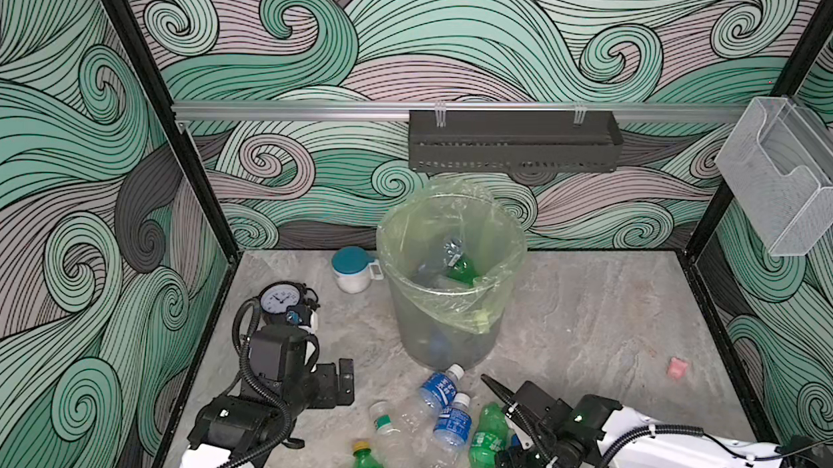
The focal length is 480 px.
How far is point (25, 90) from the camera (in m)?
0.654
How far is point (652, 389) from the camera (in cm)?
99.5
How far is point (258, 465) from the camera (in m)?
0.522
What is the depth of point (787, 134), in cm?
89.0
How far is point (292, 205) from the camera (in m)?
1.161
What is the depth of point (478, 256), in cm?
101.9
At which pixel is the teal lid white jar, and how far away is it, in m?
(354, 270), 1.093 m
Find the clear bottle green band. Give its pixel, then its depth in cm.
(399, 451), 89.4 cm
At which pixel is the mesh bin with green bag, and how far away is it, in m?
(455, 326), 0.845 m
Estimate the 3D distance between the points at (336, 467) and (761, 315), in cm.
92.2
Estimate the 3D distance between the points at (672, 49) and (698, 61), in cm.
6.5
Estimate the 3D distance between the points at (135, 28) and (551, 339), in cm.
98.6
